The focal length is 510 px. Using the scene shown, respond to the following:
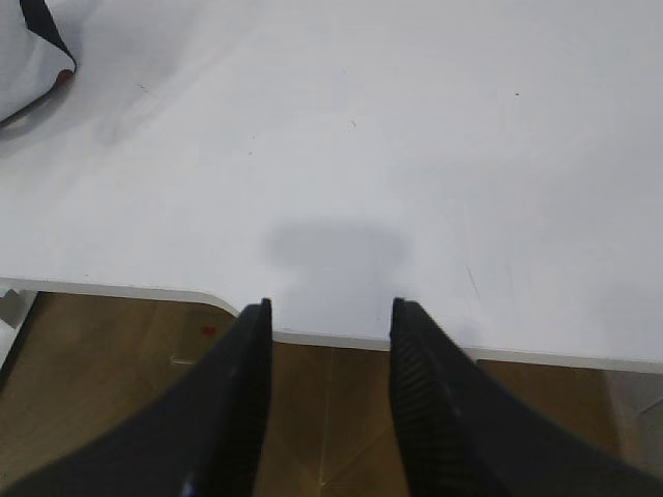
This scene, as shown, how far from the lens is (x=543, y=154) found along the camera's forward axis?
1.381 ft

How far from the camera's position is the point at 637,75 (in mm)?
480

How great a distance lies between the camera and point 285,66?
48.8 centimetres

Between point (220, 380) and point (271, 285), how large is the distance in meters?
0.27

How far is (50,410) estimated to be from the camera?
1.15 meters

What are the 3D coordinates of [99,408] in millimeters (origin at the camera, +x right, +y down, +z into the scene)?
(-527, 404, 1155)

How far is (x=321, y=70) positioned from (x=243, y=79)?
0.07 m

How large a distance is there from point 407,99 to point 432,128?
0.136 feet

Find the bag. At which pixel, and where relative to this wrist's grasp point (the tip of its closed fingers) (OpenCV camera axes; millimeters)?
(26, 53), offset (-259, -174, 312)

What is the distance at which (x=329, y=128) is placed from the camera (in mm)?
440

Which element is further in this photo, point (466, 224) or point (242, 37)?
point (242, 37)

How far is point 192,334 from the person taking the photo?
1255mm

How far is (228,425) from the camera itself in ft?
0.25

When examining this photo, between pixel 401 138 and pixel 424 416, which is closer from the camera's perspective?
pixel 424 416

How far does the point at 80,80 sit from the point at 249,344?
1.534 feet

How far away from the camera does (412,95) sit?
464 millimetres

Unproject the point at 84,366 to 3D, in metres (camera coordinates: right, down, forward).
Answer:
(-0.591, 0.324, 1.214)
